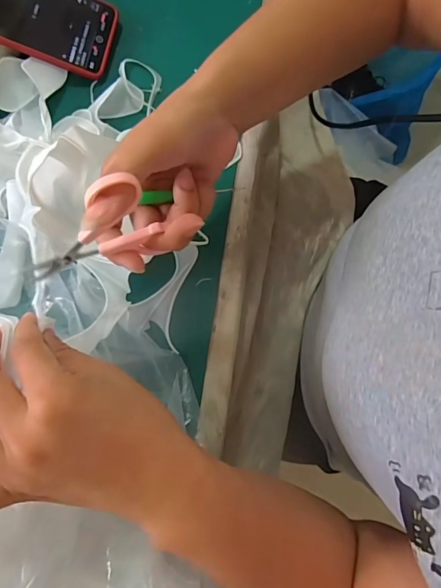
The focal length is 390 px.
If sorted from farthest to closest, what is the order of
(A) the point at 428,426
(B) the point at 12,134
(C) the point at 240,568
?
(B) the point at 12,134 > (C) the point at 240,568 > (A) the point at 428,426

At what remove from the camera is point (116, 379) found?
0.739ft

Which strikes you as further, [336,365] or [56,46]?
[56,46]

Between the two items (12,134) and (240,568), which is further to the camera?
(12,134)

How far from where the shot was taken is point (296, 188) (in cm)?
44.0

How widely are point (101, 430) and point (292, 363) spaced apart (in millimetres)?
290

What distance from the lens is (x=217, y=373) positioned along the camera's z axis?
35.4 cm

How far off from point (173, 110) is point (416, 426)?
0.22 meters

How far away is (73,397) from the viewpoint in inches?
7.53

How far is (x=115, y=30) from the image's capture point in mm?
359

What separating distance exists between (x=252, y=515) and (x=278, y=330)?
0.22 meters

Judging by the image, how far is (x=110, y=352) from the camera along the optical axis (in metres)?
0.33

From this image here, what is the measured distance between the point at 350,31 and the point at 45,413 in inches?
13.03

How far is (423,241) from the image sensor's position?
237 millimetres

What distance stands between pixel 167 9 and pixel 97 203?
12.23 inches

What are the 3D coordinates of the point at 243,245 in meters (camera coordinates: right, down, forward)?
(0.021, -0.048, 0.363)

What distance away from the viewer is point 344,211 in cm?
44.5

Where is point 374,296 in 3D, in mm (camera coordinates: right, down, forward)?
(100, -1, 260)

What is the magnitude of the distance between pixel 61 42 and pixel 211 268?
25.8 centimetres

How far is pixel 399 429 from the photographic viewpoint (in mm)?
226

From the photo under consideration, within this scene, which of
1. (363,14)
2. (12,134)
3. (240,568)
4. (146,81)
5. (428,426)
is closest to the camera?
(428,426)

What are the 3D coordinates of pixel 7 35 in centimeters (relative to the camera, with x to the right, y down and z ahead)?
(-19.4, -23.6, 32.4)
